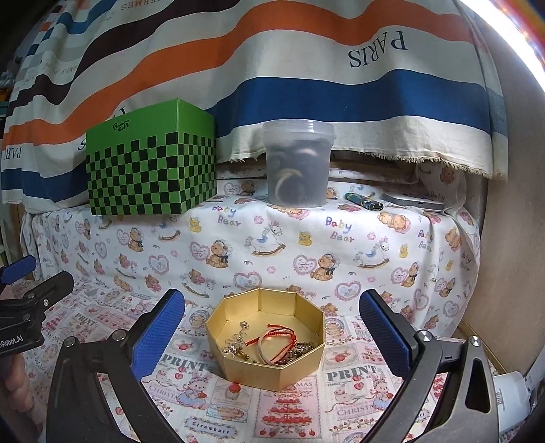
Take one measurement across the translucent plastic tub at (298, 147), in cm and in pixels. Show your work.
Actual size ≈ 7.6 cm
Edges: (266, 163), (329, 163)
Size in pixels = 329 - 266 = 63 px
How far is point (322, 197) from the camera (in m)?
0.252
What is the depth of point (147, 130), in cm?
18.6
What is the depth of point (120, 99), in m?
0.229
